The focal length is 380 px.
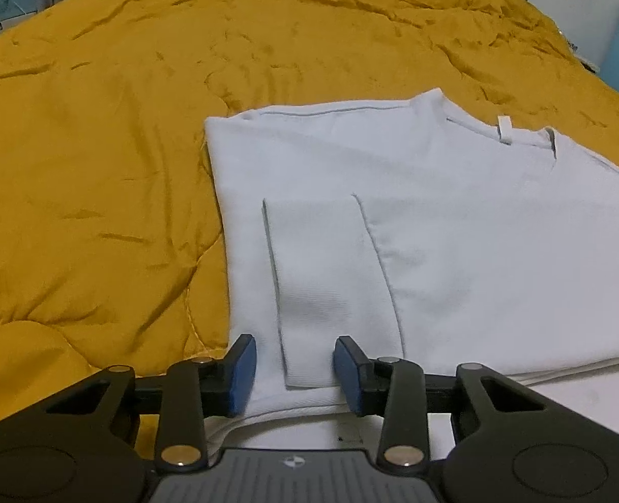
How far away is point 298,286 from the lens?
165mm

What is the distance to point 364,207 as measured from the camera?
206mm

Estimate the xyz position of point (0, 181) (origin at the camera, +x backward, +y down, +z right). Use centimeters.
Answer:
(-18.7, -4.8, -20.9)

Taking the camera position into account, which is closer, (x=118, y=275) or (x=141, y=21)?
(x=118, y=275)

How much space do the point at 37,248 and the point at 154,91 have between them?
0.187 meters

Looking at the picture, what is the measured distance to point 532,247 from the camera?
0.690 feet

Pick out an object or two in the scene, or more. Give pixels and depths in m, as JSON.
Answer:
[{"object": "mustard-yellow bedspread", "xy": [37, 119], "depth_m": 0.239}, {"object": "white shirt", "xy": [444, 231], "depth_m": 0.208}]

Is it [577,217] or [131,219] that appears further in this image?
[577,217]

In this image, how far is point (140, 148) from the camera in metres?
0.231

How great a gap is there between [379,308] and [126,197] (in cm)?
15.2

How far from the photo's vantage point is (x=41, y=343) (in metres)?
0.130

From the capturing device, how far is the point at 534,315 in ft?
0.558

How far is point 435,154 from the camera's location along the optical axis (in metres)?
0.268

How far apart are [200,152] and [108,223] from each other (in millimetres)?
84

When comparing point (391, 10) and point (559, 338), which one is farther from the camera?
point (391, 10)

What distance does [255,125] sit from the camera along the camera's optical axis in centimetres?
24.4

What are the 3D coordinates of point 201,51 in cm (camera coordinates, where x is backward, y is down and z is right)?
(-37.1, -22.7, -12.1)

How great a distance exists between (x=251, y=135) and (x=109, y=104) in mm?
135
